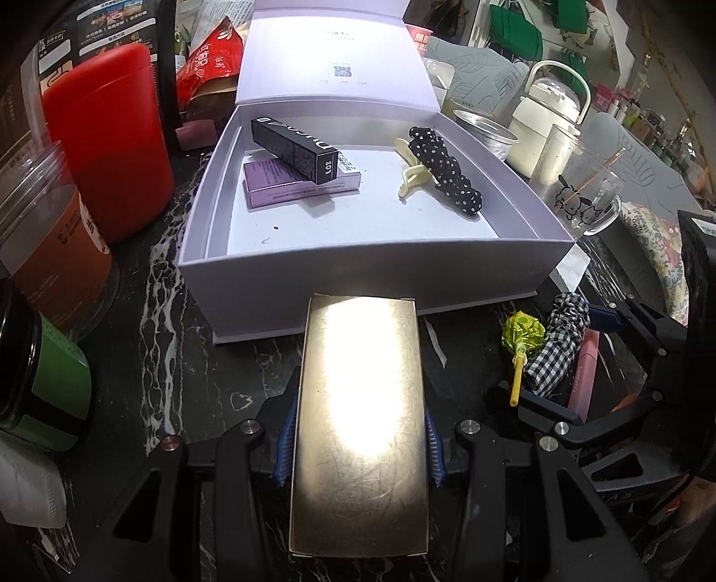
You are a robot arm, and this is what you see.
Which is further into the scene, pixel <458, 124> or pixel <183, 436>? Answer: pixel <458, 124>
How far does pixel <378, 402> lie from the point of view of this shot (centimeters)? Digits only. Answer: 9.3
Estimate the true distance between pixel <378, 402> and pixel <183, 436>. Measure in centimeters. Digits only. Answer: 9.6
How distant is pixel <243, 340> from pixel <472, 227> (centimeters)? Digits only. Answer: 19.3
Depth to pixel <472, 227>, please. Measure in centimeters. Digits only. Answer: 21.1
